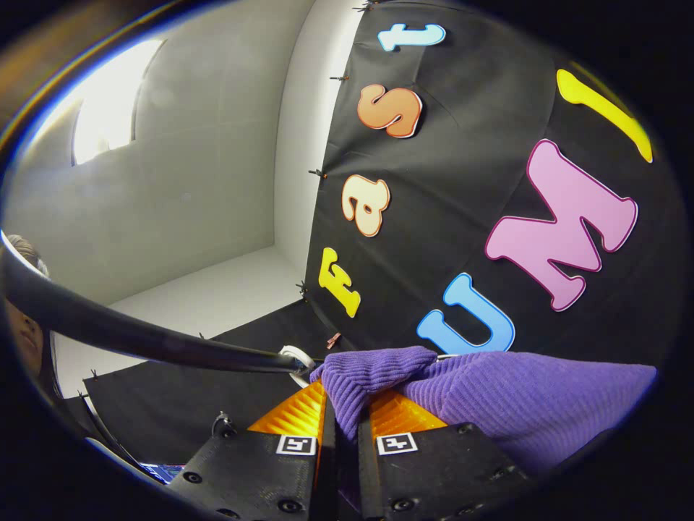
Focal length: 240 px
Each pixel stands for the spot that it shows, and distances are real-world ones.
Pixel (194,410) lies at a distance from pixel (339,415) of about 149.3 cm.
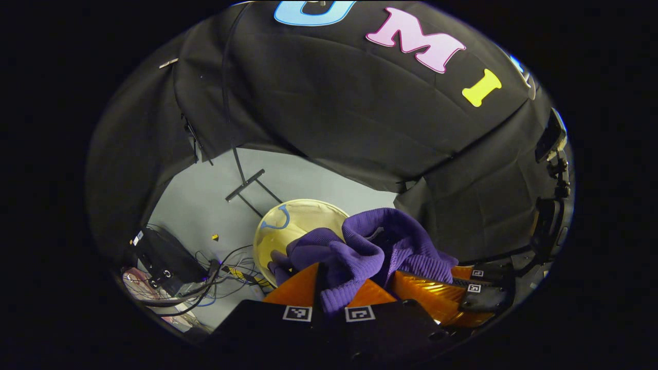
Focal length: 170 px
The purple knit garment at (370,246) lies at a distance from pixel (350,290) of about 5.1 cm.
